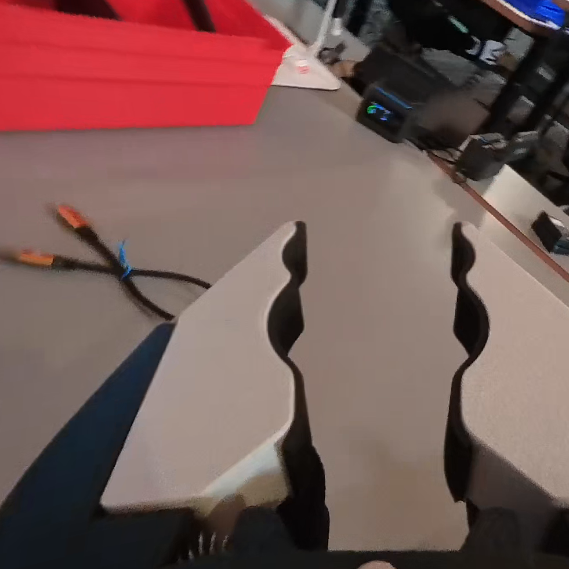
nearest to cam (point (2, 169)|point (557, 155)): point (2, 169)
sensor-to-point (529, 138) distance: 0.582 m
camera depth of point (109, 231): 0.378 m
viewer distance to point (285, 14): 0.850 m
